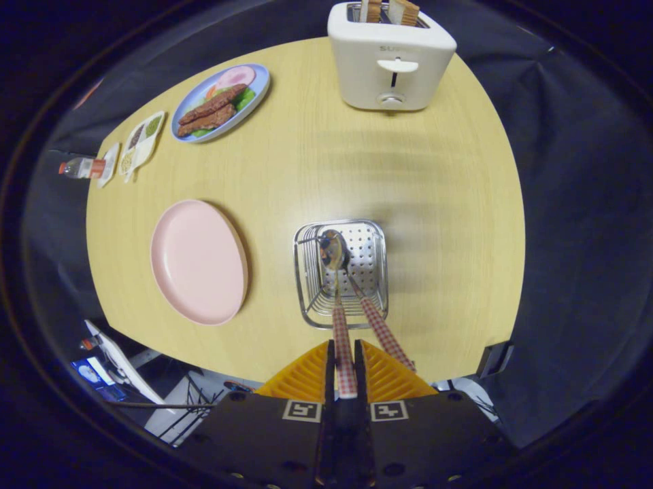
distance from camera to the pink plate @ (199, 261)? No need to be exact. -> That's 304 mm.
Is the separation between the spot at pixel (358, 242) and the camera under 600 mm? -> Yes.
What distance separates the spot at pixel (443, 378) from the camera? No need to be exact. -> Somewhere near 265 mm.
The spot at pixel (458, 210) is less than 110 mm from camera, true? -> No.
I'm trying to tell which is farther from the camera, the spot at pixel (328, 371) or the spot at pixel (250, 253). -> The spot at pixel (250, 253) is further.
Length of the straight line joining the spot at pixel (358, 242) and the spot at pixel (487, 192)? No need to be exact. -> 207 mm or so.
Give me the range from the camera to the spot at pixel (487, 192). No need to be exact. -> Roughly 240 mm.
